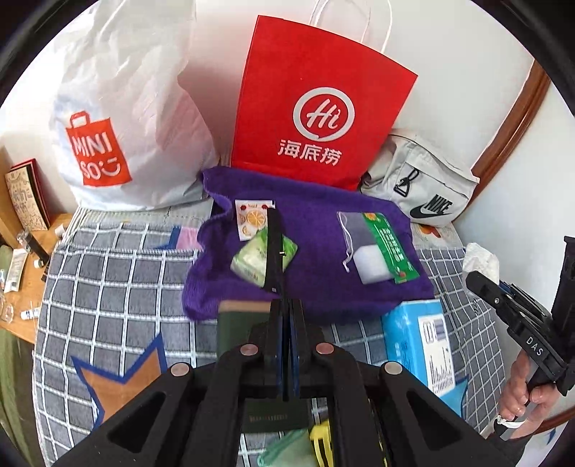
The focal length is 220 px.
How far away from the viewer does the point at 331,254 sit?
1.053 ft

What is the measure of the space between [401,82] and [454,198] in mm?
323

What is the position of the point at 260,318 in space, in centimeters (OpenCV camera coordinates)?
(-2.1, 6.0, 18.8)

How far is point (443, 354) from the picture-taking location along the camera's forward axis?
8.38 inches

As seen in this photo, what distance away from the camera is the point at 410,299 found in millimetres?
297

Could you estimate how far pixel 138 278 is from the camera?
8.97 inches

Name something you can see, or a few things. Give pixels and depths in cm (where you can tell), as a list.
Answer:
- wooden side table (22,287)
- thin black strip (274,244): 27.3 cm
- green sachet (390,248): 31.0 cm
- blue box (417,345): 21.4 cm
- green packet (252,259): 25.3 cm
- dark green box (239,323): 18.0 cm

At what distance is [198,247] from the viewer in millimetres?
274

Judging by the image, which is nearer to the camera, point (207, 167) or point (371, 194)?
point (207, 167)

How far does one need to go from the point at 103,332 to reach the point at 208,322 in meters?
0.135

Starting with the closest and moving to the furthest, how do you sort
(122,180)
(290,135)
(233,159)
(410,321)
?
(122,180)
(410,321)
(290,135)
(233,159)

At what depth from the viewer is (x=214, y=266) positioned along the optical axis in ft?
0.757

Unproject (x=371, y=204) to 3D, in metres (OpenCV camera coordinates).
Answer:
(0.162, -0.085, 0.383)

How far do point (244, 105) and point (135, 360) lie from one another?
330 mm

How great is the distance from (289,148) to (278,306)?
26.0cm

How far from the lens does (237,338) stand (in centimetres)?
17.3

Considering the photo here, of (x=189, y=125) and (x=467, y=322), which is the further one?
(x=467, y=322)

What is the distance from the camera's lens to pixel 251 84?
212 millimetres
